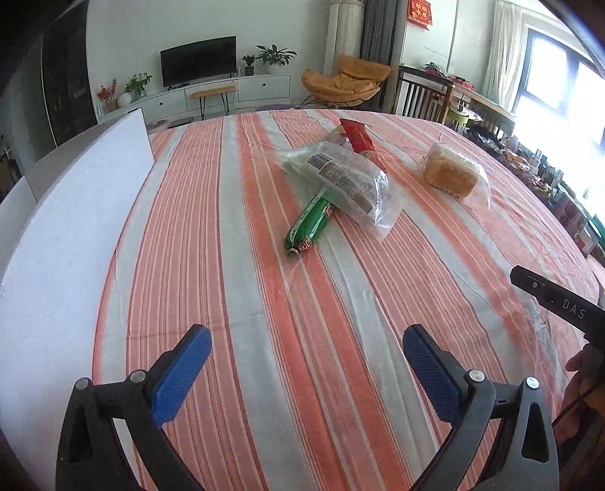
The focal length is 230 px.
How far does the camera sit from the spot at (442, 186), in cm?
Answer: Its depth is about 26.8 cm.
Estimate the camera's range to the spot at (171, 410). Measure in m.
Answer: Maybe 0.061 m.
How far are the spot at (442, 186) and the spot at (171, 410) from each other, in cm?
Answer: My estimate is 35.0 cm.
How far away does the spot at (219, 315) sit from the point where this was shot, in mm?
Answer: 149 mm or so.
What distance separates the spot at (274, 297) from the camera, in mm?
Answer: It's about 161 mm away.
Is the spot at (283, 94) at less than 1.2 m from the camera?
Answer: no
